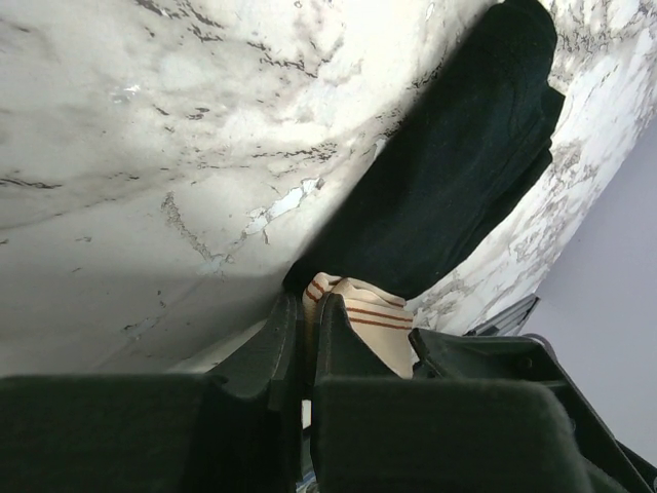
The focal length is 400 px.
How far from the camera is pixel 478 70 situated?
0.459ft

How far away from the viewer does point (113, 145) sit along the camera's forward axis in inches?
3.08

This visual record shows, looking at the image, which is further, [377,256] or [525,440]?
[377,256]

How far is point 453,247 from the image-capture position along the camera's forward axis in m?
0.195

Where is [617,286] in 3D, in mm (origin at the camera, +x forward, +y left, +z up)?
(637, -457, -55)

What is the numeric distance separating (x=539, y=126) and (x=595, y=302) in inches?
23.87

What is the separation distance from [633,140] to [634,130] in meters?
0.047

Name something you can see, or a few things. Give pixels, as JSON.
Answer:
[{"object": "tan band", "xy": [353, 308]}]

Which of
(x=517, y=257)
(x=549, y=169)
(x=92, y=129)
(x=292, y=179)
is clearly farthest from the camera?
(x=517, y=257)

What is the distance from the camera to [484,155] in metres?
0.158

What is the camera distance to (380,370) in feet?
0.258

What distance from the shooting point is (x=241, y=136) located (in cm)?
9.8

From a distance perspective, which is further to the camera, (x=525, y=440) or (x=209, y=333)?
(x=209, y=333)

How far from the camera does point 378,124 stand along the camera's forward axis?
13.4 cm

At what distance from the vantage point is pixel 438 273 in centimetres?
19.9

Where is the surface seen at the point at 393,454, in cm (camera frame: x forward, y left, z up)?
(3.0, -0.5, -1.5)

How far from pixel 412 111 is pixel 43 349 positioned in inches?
5.13

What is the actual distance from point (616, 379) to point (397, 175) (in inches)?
28.23
